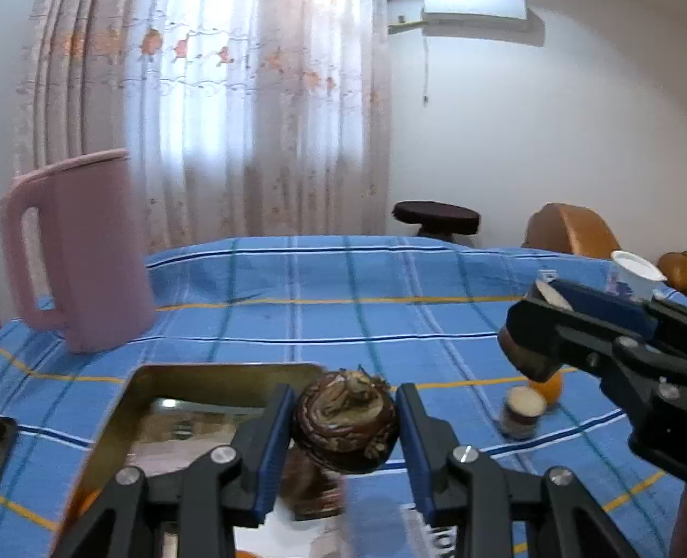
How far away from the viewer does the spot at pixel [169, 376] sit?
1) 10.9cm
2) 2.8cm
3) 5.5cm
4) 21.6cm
4
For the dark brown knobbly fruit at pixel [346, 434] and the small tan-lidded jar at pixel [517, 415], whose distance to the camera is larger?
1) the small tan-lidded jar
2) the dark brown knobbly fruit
1
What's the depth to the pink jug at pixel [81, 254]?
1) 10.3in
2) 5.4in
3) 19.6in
1
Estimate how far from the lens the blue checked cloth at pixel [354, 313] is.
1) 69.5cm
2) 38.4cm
2
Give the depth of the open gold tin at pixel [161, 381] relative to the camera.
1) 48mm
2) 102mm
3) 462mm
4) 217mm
4
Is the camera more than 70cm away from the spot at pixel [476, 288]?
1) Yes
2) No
2
